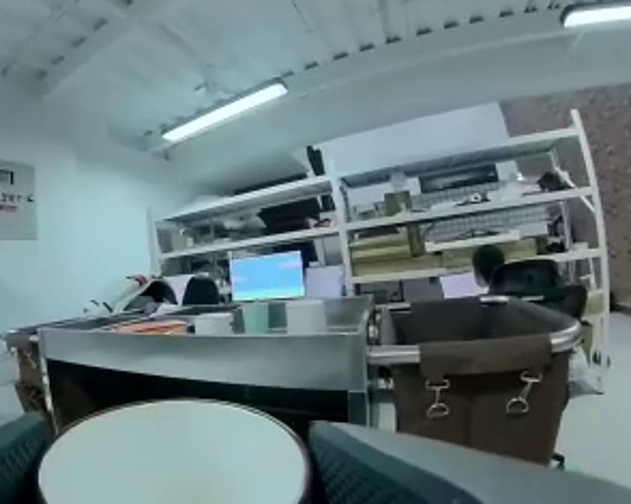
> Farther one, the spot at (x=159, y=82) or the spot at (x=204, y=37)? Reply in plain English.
The spot at (x=159, y=82) is the more distant one.
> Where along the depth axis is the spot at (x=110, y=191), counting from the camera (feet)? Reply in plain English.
I'd say 8.8 feet.
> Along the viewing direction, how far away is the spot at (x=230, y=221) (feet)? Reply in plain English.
It's about 13.2 feet away.
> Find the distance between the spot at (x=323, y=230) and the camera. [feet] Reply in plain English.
It's about 8.8 feet away.
